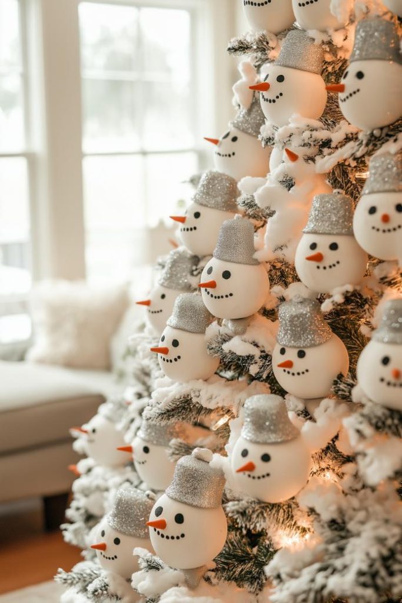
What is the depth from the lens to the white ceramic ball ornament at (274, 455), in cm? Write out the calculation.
Edges: (270, 394), (270, 503)
Physical size parallel to the image plane ≈ 12.3 cm
Size in pixels = 503 - 394 = 109 px
Focal length ≈ 1280 px
Depth = focal length × physical size / size in pixels = 1280 × 12.3 / 109 = 144.4 cm
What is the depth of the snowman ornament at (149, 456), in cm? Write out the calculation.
Edges: (146, 421), (146, 488)
Physical size parallel to the image plane ≈ 8.9 cm
Size in pixels = 488 - 421 = 67 px
Depth = focal length × physical size / size in pixels = 1280 × 8.9 / 67 = 170.0 cm
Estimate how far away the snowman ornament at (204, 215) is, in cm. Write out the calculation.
Edges: (229, 176), (185, 249)
Physical size parallel to the image plane ≈ 10.8 cm
Size in pixels = √((229 - 185)² + (249 - 176)²) = 85 px
Depth = focal length × physical size / size in pixels = 1280 × 10.8 / 85 = 162.6 cm
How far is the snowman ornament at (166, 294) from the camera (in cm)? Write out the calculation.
Edges: (195, 255), (148, 324)
Physical size parallel to the image plane ≈ 10.9 cm
Size in pixels = √((195 - 148)² + (324 - 255)²) = 83 px
Depth = focal length × physical size / size in pixels = 1280 × 10.9 / 83 = 168.1 cm
